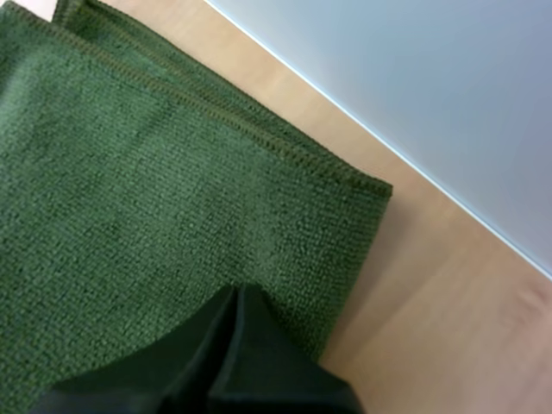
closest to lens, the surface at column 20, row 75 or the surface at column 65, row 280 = the surface at column 65, row 280
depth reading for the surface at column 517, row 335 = 10.8 centimeters
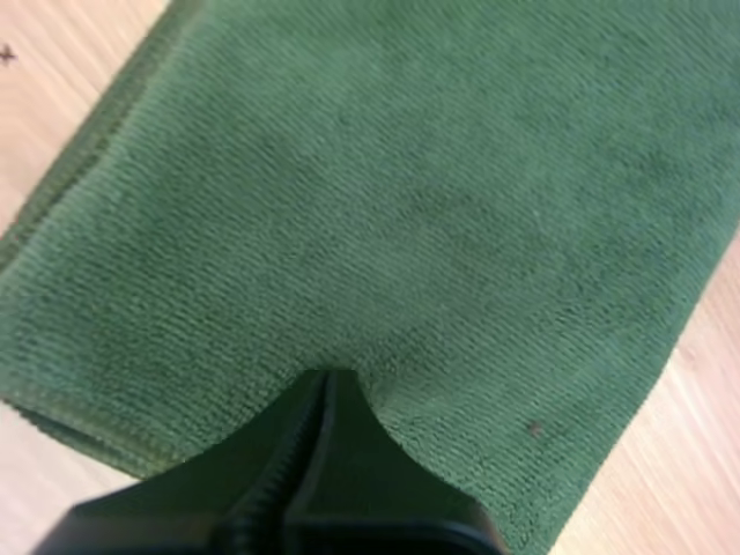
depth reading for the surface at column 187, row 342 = 11.4 centimeters
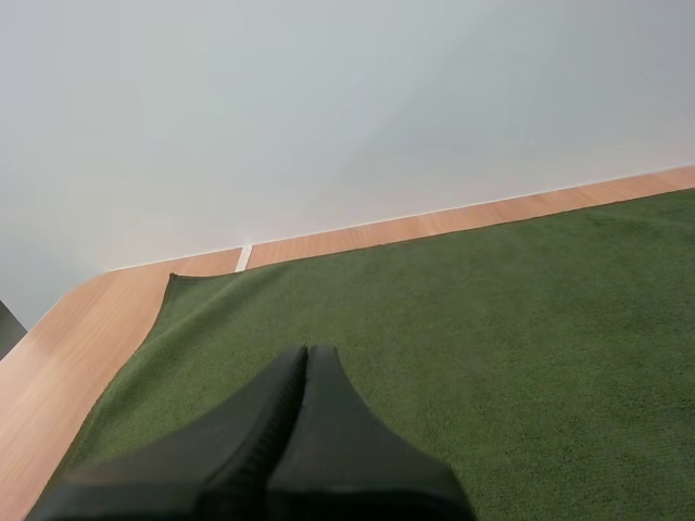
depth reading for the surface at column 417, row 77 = 41.0 centimeters
